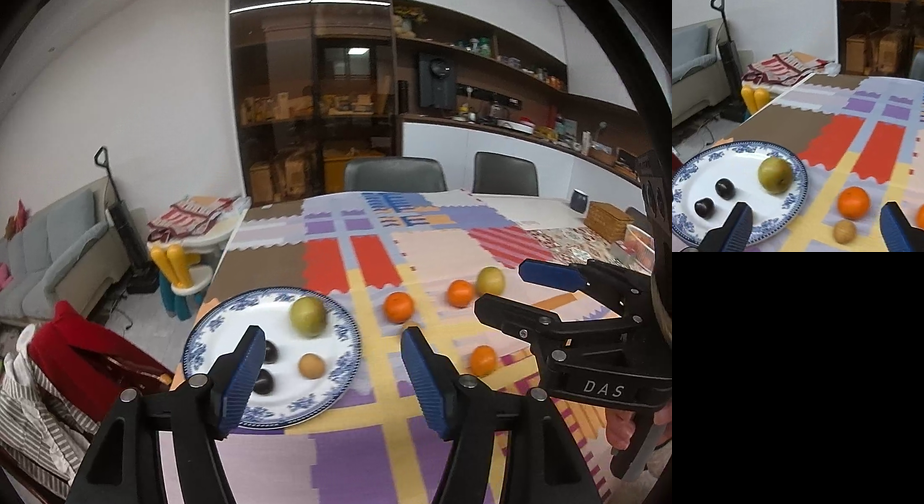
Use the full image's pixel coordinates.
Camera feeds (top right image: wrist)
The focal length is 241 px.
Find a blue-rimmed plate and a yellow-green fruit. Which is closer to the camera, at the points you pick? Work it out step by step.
Blue-rimmed plate: pixel (683, 171), depth ≈ 35.1 cm
Yellow-green fruit: pixel (775, 175), depth ≈ 30.9 cm
Compare the depths: 30.9 < 35.1
Answer: yellow-green fruit
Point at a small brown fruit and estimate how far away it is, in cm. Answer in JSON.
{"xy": [845, 231], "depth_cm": 25.0}
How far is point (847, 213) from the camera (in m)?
0.28
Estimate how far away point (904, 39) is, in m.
1.22
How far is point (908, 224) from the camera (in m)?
0.09
